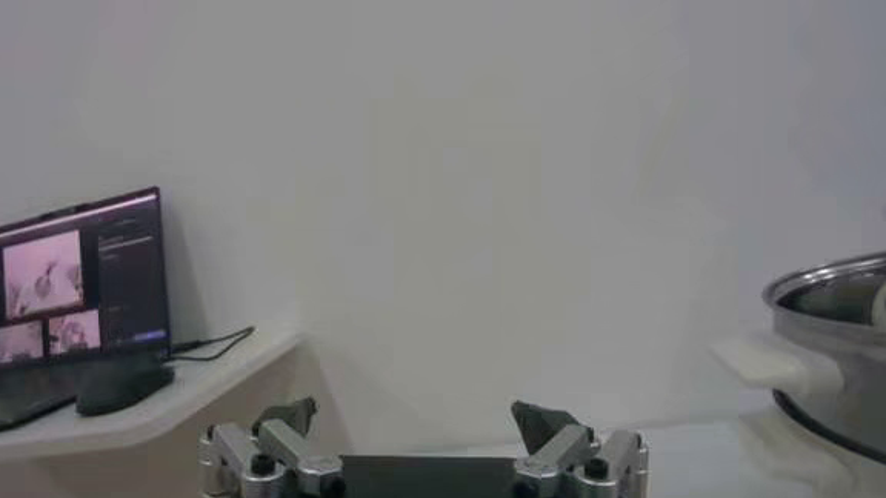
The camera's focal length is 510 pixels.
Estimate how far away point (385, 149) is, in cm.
70.9
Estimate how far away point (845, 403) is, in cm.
28.0
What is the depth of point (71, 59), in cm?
80.9
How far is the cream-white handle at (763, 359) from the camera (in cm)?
30.6
